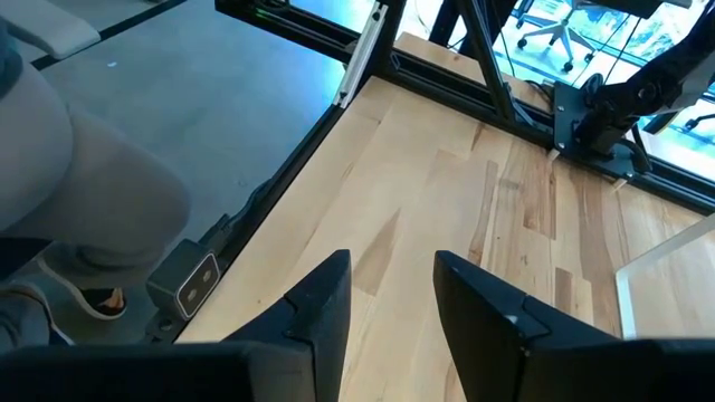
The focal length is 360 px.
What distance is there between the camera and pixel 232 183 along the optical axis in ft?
4.599

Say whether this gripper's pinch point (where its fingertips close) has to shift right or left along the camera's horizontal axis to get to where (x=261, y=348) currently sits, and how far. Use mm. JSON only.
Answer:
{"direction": "left", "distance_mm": 21}

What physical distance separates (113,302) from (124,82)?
1123mm

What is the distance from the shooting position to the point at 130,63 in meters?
1.713

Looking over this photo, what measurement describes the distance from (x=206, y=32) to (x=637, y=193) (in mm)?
2161

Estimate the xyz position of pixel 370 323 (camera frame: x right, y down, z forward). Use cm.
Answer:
(0.5, 11.1, 32.9)

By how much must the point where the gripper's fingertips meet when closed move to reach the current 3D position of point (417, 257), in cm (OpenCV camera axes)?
(4.5, 4.1, 27.6)

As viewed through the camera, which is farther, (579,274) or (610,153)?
(610,153)

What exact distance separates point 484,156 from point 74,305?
114.6 centimetres

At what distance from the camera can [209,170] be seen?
141.8cm

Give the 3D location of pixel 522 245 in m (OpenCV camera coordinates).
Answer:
(0.187, 0.052, 0.430)

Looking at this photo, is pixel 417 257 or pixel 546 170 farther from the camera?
pixel 546 170

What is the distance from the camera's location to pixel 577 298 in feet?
1.307

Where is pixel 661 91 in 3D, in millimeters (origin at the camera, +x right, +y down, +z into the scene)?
(369, -138, 446)

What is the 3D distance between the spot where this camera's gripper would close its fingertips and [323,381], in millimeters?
49

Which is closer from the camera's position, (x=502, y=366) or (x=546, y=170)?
(x=502, y=366)

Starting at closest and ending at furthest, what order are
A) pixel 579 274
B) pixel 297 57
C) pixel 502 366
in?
pixel 502 366
pixel 579 274
pixel 297 57

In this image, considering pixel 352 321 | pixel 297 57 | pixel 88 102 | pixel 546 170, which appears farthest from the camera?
pixel 297 57

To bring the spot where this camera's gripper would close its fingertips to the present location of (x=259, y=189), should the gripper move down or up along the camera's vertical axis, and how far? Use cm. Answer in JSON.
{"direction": "up", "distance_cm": 3.2}

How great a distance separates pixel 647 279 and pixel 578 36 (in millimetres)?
3262

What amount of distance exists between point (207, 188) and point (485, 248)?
1.206 metres

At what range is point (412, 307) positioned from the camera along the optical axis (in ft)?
1.142

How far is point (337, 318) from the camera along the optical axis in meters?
0.080

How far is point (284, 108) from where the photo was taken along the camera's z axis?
5.711 ft

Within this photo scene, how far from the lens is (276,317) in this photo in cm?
6.5

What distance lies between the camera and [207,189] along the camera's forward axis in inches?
53.59

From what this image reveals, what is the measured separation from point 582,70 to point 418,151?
3.006 metres
